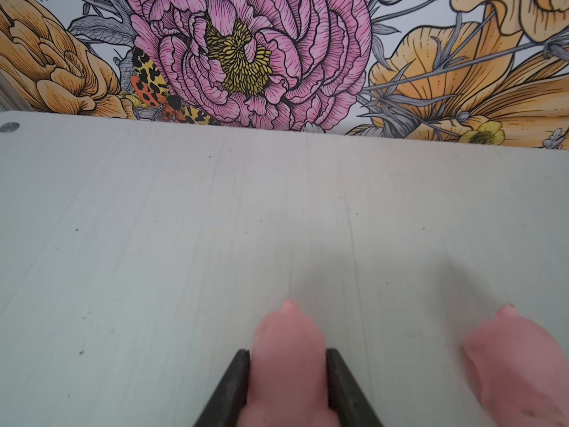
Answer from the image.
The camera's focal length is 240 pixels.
(1) What's the fingertip-to-target distance if the target is the pink pig seen at [531, 392]? Measure in millimeters.
Solution: 88mm from the fingertips.
